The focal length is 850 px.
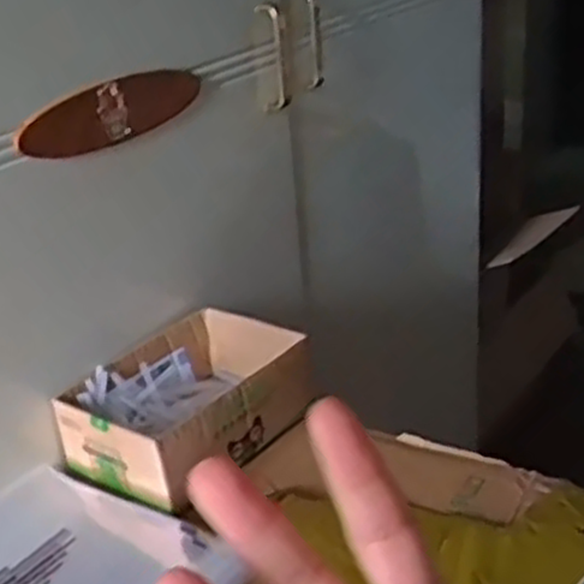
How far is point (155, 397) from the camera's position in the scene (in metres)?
0.72

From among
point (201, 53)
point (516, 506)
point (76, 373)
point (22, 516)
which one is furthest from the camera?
point (201, 53)

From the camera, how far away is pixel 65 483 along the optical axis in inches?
27.06

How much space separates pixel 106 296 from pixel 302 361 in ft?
0.75

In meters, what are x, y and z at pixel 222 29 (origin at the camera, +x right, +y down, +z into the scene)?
(-0.074, -0.282, 0.908)

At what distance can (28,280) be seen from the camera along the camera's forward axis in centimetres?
79.5

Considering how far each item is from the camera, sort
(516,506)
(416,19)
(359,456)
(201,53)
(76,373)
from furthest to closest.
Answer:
(416,19) > (201,53) > (76,373) > (516,506) > (359,456)

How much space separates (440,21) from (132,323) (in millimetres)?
698

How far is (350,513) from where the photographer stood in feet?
0.72

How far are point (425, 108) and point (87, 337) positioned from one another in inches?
28.86

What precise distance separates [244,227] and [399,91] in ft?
1.89

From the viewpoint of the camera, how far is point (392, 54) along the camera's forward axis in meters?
1.35

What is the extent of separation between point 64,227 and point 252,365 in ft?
0.74

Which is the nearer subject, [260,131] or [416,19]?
[260,131]

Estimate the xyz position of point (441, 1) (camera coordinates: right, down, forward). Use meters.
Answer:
(0.217, -0.422, 1.236)

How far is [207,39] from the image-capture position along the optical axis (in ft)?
3.04

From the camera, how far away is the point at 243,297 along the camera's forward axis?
3.027 feet

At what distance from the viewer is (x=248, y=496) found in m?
0.21

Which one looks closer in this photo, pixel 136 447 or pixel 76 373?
pixel 136 447

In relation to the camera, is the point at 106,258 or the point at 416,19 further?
the point at 416,19

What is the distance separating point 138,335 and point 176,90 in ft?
0.89

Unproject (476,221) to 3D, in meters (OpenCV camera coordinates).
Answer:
(0.306, -0.117, 1.422)

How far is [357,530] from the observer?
21.9 cm
